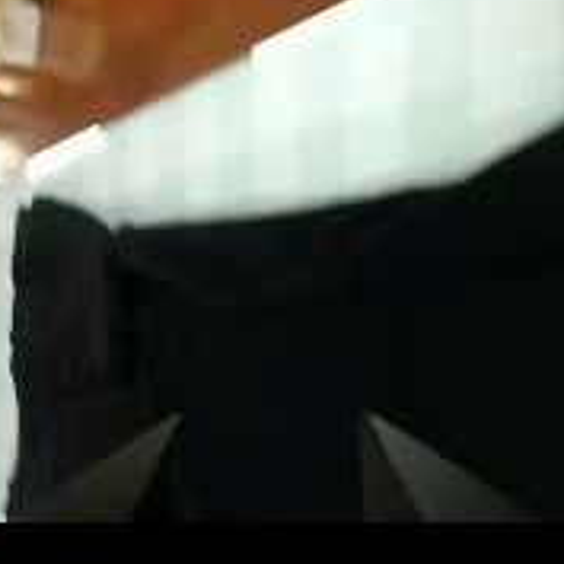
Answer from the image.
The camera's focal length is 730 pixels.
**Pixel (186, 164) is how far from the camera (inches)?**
19.3 inches

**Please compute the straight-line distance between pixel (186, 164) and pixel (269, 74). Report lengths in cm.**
9.7 centimeters

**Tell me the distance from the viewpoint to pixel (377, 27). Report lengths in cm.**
36.1 centimeters

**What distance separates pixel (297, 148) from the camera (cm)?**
40.2 centimeters

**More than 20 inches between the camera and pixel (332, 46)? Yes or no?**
no

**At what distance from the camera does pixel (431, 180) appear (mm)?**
332 millimeters

